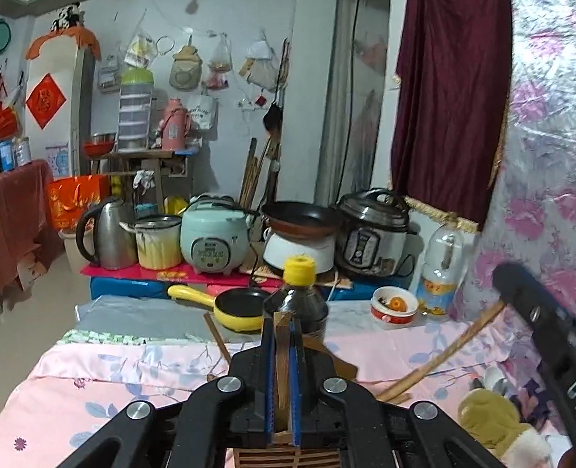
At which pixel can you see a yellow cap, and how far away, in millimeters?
[299,271], 300 millimeters

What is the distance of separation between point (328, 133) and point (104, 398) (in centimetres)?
216.6

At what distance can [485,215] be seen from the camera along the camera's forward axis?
609 millimetres

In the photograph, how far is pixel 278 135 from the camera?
2.174 m

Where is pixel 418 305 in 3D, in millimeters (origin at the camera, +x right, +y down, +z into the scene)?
(350, 184, 706)

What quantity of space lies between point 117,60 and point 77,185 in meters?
1.123

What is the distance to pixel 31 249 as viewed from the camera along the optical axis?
131.4cm

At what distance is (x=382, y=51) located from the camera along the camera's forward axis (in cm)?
202.2

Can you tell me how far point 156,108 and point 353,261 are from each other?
1955mm

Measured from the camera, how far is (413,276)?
0.970 metres

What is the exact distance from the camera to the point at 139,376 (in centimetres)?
41.2

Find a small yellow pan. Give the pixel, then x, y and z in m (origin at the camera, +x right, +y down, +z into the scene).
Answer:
(233, 307), at (-0.123, 0.166, 0.643)

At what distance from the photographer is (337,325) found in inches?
25.38

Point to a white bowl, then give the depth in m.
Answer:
(395,307), 0.680 m

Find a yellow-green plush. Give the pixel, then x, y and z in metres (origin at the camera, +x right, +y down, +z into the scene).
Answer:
(494, 425), at (0.319, 0.282, 0.285)

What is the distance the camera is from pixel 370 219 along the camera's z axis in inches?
34.80

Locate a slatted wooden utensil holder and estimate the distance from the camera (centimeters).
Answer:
[288,465], 25.3 centimeters

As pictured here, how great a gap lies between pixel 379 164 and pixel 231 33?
1653 millimetres

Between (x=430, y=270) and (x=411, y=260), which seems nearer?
(x=430, y=270)

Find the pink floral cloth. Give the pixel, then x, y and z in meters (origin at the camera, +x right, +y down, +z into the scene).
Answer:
(101, 406), at (-0.294, 0.265, 0.327)

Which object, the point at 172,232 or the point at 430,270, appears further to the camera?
the point at 172,232

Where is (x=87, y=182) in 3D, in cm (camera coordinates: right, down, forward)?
(-125.4, -34.6, 150.7)

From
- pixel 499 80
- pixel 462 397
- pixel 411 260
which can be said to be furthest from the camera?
pixel 411 260
